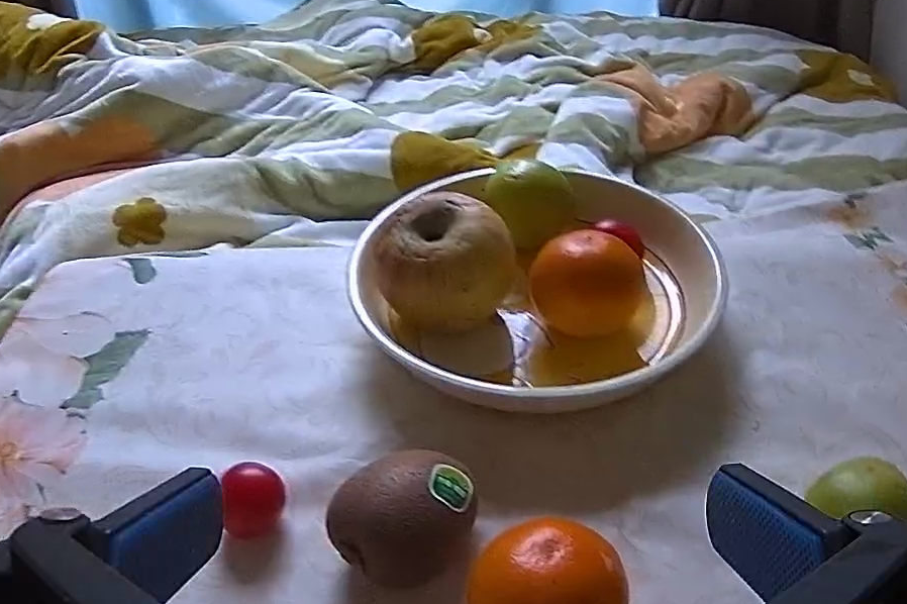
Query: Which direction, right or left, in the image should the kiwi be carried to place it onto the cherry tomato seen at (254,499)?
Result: left
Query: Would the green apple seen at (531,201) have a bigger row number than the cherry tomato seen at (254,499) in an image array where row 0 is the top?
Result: no
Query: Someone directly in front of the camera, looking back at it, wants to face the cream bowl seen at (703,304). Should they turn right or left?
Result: left
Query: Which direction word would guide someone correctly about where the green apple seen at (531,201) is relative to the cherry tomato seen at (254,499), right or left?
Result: right
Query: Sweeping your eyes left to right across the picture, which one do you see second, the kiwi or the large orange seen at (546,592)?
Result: the large orange
